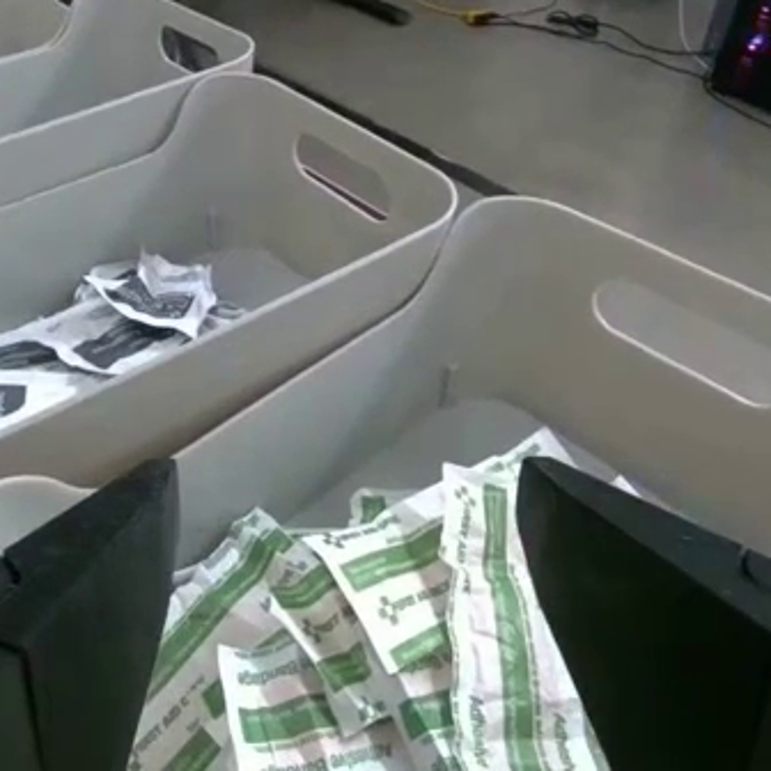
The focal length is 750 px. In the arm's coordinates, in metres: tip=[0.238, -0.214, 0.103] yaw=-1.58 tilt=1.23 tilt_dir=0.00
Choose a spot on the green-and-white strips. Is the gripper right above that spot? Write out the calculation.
Green-and-white strips: pixel (391, 600)
Going straight down, the gripper lands at: (355, 689)
Error right in the picture ≈ 0.009 m
Error up in the picture ≈ 0.018 m
Picture right, in the arm's axes = (cos(yaw), sin(yaw)) = (cos(-1.58), sin(-1.58)) = (-0.009, -1.000)
Picture up, in the arm's axes = (-sin(yaw), cos(yaw)) = (1.000, -0.009)
Move = error right × picture right + error up × picture up = 0.009 × (-0.009, -1.000) + 0.018 × (1.000, -0.009) = (0.018, -0.009) m
Goal = tip + move = (0.238, -0.214) + (0.018, -0.009) = (0.256, -0.223) m
Length of the move = √(0.018² + (-0.009)²) = 0.02012 m
Lined up (within 0.02 m)? 0.02012 ≥ 0.02, so no
